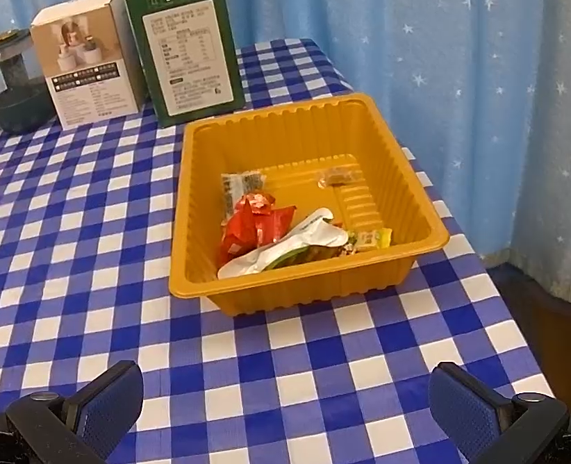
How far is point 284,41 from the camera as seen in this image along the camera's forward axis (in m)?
0.92

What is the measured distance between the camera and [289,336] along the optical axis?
0.41 meters

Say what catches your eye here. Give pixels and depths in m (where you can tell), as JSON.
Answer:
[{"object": "small clear packet", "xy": [340, 178]}, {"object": "white pouch", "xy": [294, 243], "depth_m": 0.436}]

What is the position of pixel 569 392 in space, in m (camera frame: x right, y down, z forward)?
(0.696, 0.389, 1.094)

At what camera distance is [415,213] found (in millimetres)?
420

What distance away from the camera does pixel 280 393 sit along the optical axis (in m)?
0.37

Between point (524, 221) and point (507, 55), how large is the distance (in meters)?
0.47

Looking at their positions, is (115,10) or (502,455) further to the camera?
(115,10)

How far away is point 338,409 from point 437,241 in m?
0.14

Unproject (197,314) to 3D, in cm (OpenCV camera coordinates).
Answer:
(-7.6, 7.1, 44.2)

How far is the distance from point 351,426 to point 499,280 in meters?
1.16

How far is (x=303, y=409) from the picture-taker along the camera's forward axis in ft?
1.17

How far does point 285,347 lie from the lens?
15.85 inches

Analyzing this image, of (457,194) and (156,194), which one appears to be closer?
(156,194)

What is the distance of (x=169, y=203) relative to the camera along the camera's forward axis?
0.57m

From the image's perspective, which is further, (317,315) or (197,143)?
(197,143)

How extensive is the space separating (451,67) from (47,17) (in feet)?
2.43

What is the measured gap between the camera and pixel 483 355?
0.37m
